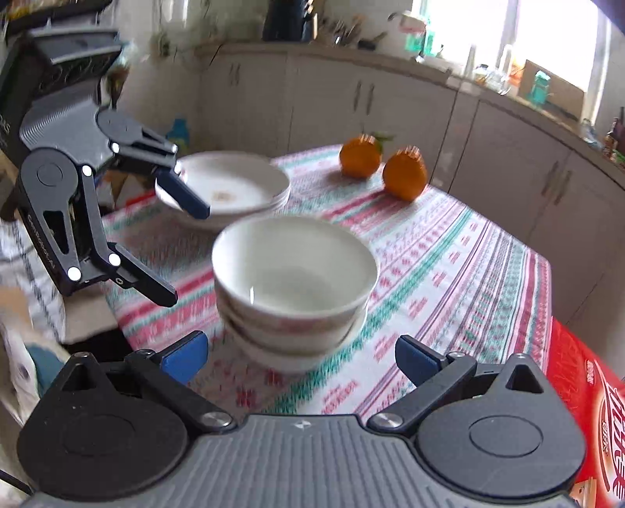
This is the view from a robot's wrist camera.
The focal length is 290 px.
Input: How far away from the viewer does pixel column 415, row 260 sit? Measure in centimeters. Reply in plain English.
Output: That's 36.2 cm.
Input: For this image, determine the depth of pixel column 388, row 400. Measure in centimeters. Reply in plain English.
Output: Estimated at 21.2 cm.
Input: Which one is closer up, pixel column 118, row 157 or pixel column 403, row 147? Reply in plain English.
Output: That's pixel column 118, row 157.
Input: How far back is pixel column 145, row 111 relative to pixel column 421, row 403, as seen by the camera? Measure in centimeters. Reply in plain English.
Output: The gap is 136.7 cm.
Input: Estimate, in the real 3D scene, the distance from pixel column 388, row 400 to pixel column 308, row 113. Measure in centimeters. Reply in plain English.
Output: About 134.0 cm apart.
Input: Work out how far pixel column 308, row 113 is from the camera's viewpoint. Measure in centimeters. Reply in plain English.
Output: 125.3 cm, roughly.
